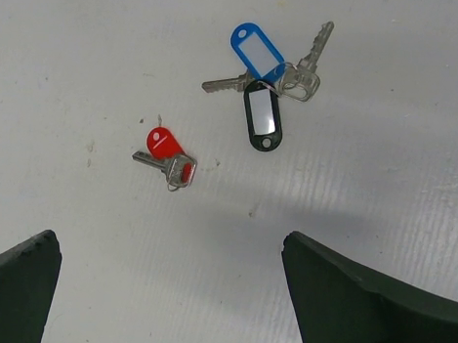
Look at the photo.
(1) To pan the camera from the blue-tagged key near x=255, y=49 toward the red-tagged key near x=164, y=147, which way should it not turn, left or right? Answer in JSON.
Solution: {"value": "right"}
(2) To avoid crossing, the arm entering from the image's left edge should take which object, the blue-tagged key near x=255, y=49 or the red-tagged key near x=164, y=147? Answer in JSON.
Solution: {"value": "the red-tagged key"}
